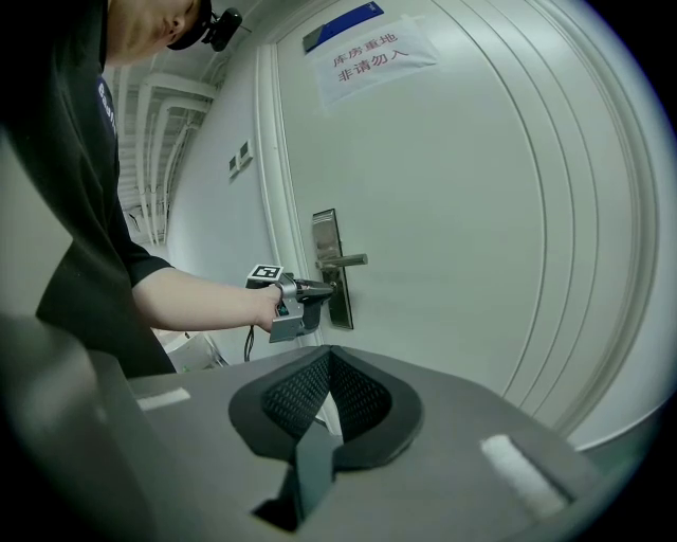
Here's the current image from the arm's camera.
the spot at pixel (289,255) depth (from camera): 0.486 metres
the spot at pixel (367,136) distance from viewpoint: 0.295 metres
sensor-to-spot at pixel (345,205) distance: 0.372 metres
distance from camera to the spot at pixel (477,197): 0.225 metres
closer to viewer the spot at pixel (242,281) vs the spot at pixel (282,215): The spot at pixel (282,215)
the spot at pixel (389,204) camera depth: 0.319 metres
